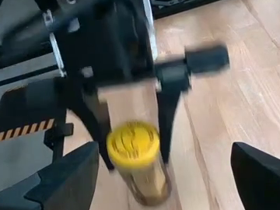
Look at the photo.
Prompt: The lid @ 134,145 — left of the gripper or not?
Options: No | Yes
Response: Yes

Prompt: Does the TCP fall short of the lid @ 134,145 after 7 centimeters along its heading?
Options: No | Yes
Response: Yes

